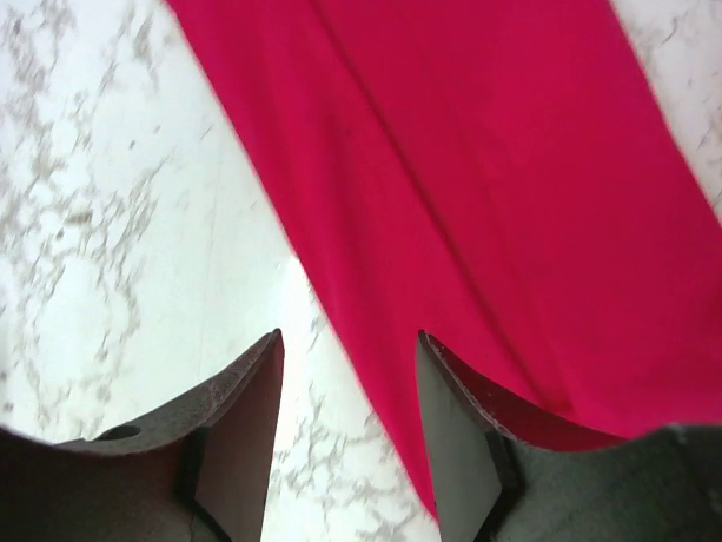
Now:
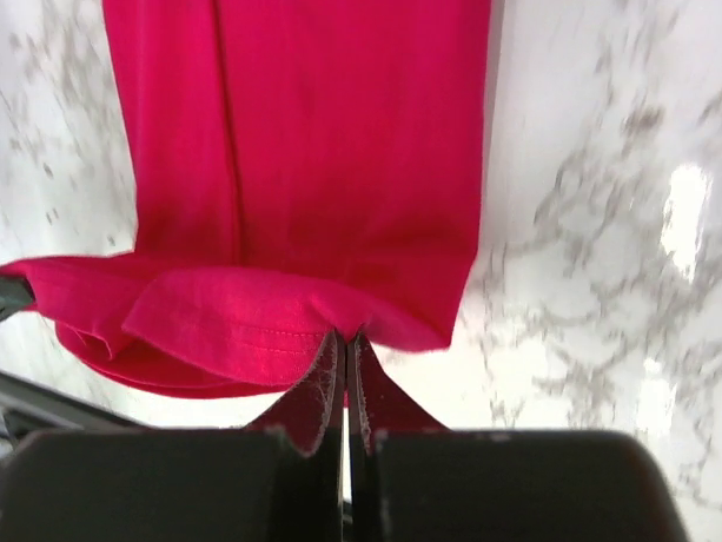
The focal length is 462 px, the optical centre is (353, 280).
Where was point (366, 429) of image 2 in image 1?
on the gripper
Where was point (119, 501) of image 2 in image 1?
on the gripper
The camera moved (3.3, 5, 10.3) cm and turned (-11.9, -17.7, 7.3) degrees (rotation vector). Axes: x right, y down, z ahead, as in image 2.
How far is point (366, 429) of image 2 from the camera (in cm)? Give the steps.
In image 1: it moves with the camera, so can't triangulate
Depth ≈ 7.4 cm
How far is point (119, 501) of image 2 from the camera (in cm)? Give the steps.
In image 1: it moves with the camera, so can't triangulate
Depth ≈ 3.1 cm
